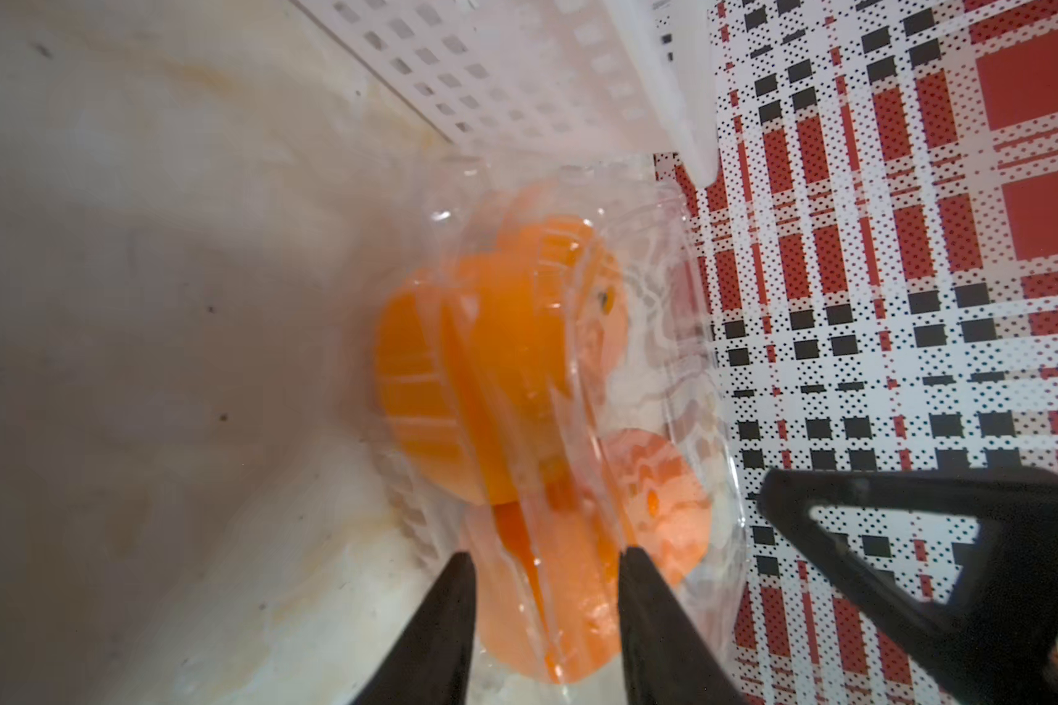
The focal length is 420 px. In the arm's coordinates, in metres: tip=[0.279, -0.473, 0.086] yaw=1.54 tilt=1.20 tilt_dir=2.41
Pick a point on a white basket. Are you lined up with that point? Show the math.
White basket: pixel (557, 61)
Where the gripper would land if it went straight down: (351, 550)
Offset right in the image ≈ -0.010 m (measured parallel to the ground, though from here the point appears right of the landing spot)
Offset up in the image ≈ 0.128 m
Image right, in the arm's axes = (cos(yaw), sin(yaw)) = (cos(1.54), sin(1.54)) = (0.031, 1.000)
Image up, in the arm's axes = (-sin(yaw), cos(yaw)) = (-1.000, 0.031)
Move = offset right × image right + offset up × image up = -0.010 × (0.031, 1.000) + 0.128 × (-1.000, 0.031) = (-0.128, -0.006) m
New position = tip + move = (0.279, -0.473) + (-0.128, -0.006) = (0.151, -0.479) m
Length of the move = √((-0.128)² + (-0.006)²) = 0.128 m
Lined up (within 0.02 m)? 0.128 ≥ 0.02, so no
